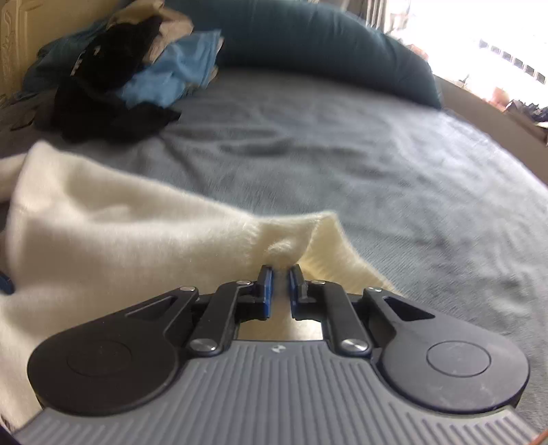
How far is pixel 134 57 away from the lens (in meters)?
0.352

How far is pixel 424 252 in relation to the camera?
23.9cm

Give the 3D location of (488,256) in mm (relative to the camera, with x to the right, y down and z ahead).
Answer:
(268, 47, 245)

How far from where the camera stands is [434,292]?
0.200 metres

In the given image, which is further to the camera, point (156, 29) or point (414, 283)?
point (156, 29)

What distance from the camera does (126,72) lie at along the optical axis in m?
0.347

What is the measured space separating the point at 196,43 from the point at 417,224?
1.758 ft

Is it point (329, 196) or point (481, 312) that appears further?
point (329, 196)

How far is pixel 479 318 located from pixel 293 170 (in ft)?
0.922

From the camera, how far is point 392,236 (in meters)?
0.254

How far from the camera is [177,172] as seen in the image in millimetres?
297

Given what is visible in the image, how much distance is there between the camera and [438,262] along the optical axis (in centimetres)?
23.0

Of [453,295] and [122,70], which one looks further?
[122,70]

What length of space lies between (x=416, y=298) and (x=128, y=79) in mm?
535

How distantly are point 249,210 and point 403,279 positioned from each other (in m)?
0.164

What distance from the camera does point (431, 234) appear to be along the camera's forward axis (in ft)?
0.865

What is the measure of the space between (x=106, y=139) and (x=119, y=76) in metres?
0.136

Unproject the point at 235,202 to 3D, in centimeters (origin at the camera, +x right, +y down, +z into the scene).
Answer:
(-4.5, -1.8, 26.2)

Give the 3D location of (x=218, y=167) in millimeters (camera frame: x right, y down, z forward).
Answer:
(-78, -66, 314)

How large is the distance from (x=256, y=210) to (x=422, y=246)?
0.600ft

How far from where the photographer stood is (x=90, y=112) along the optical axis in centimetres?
31.2
